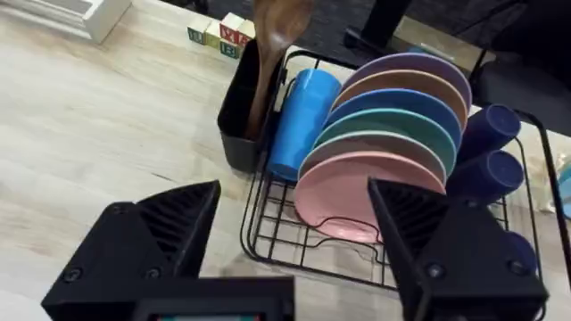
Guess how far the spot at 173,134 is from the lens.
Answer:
48.6 centimetres
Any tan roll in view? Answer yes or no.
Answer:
no
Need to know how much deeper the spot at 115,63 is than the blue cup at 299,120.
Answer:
9.4 centimetres
